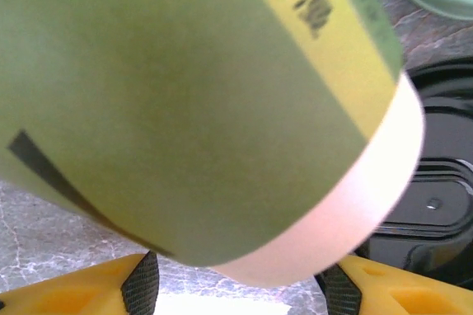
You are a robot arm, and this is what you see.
The straight-line distance between the gripper tips and the black lid is 8.3 cm.
